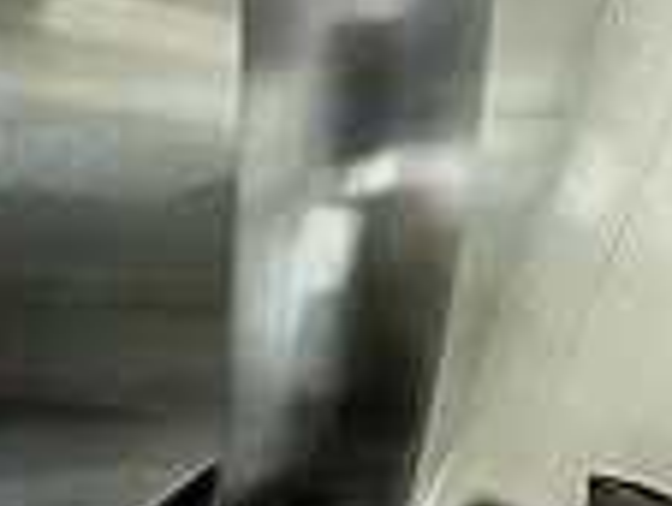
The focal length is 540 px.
Q: How far back from the lens is the handle at column 341, row 247?
A: 7.4 centimeters
Q: How far from the camera would you say pixel column 365, row 294 is?
A: 7.6 centimeters
Q: Pixel column 240, row 330 and pixel column 2, row 389: which one is nearer to the camera?
A: pixel column 240, row 330
Q: I'd like to know the distance between pixel column 336, row 74 and the handle at column 341, row 247.
A: 2.3 centimeters
Q: Taking depth into account, what's the distance between pixel column 258, row 38 and pixel column 56, row 2?
A: 8.4 centimeters
Q: Say the depth of pixel column 365, row 199.
A: 7.2 centimeters
Q: does the camera sit more than 10 centimeters from pixel column 258, row 38
(yes/no)
A: no
